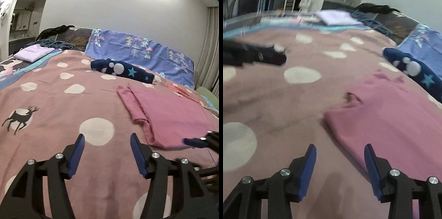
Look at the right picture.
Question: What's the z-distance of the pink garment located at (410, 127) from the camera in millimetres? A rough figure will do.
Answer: Approximately 201 millimetres

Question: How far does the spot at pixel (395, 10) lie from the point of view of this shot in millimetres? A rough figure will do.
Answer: Approximately 1033 millimetres

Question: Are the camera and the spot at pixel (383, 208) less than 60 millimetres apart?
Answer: No

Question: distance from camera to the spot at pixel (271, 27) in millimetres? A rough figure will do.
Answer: Approximately 454 millimetres

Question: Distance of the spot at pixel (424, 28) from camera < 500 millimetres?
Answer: No

